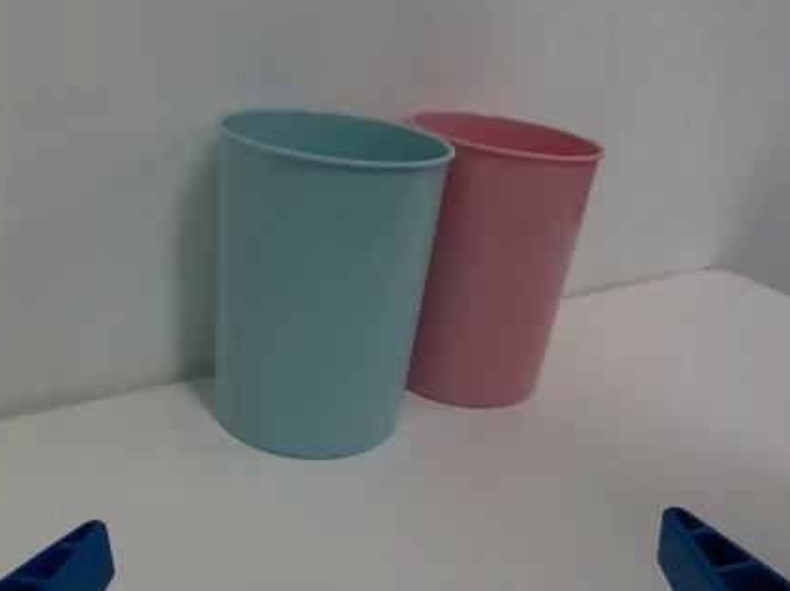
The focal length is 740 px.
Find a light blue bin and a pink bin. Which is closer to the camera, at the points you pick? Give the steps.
Light blue bin: pixel (322, 288), depth ≈ 48.2 cm
Pink bin: pixel (502, 262), depth ≈ 57.9 cm
Compare the depths: 48.2 < 57.9
Closer: light blue bin
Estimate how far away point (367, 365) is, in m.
0.521
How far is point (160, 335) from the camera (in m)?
0.588
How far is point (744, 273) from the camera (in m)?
1.161
